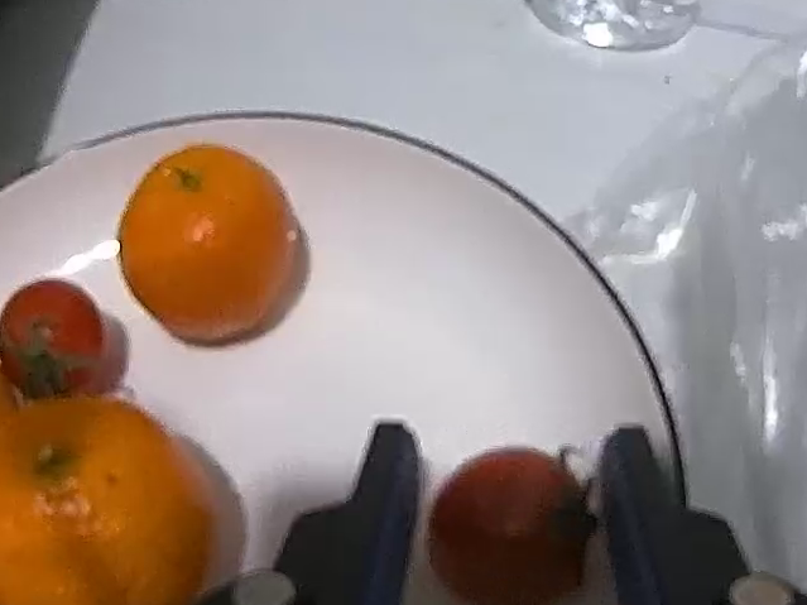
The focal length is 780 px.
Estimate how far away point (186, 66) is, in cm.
24.3
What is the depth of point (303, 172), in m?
0.17
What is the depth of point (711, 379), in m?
0.16
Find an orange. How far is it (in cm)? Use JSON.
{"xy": [90, 510], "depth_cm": 9.7}
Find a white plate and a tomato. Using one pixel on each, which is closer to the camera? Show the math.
White plate: at (447, 311), depth ≈ 16.2 cm
Tomato: at (510, 522), depth ≈ 11.1 cm
Comparison: 11.1 < 16.2
Answer: tomato
